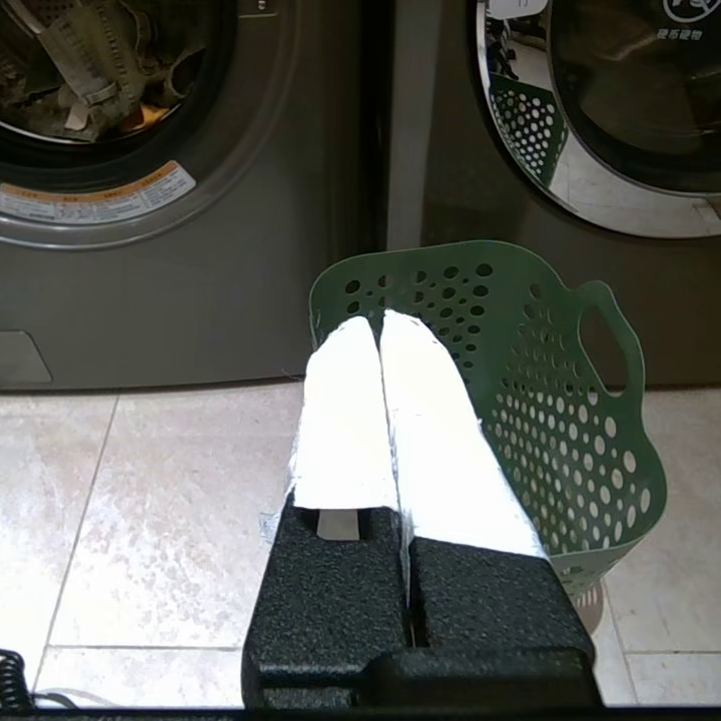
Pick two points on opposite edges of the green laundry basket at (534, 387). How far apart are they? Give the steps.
Actual size ~ 38.8 cm
Endpoints: (397, 251), (661, 512)
Size in pixels = sqrt((661 - 397)**2 + (512 - 251)**2) = 371 px
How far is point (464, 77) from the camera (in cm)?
66.1
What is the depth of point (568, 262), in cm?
81.0
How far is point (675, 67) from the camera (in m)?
0.636
